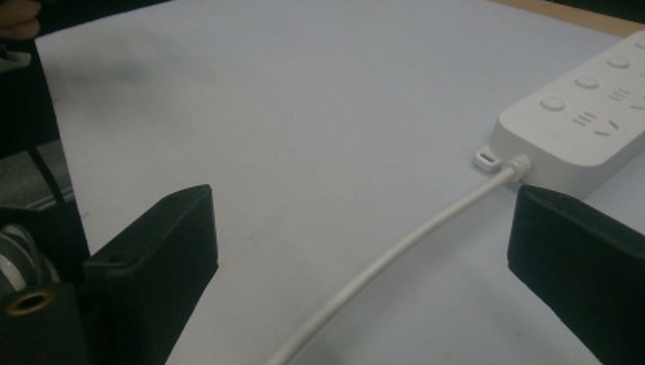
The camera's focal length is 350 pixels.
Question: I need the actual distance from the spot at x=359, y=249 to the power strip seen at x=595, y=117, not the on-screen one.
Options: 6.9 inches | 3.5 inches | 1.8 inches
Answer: 6.9 inches

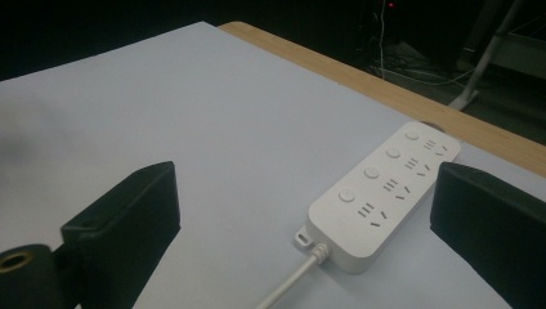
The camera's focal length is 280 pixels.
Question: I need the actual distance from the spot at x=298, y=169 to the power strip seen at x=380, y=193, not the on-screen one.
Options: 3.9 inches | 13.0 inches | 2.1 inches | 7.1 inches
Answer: 3.9 inches

